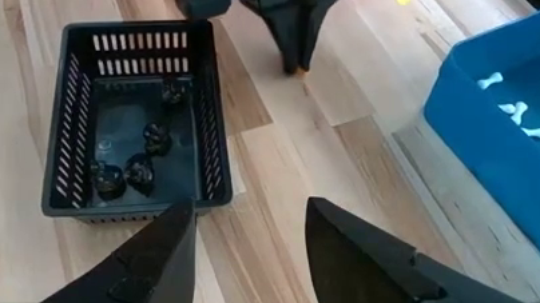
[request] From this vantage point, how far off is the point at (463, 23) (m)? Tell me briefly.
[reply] The point at (463, 23) has a depth from the camera of 0.456 metres.
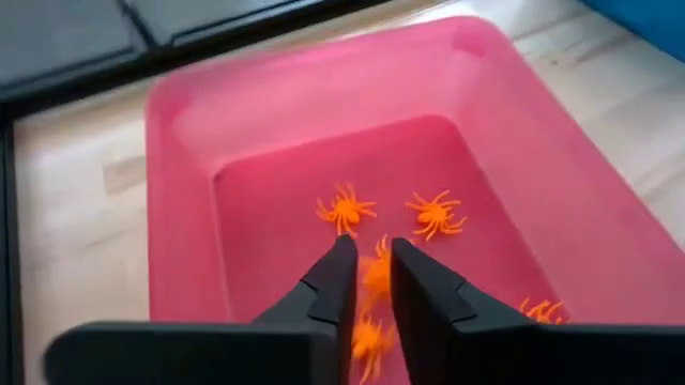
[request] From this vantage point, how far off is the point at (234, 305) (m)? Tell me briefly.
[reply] The point at (234, 305) has a depth from the camera of 0.178 metres.
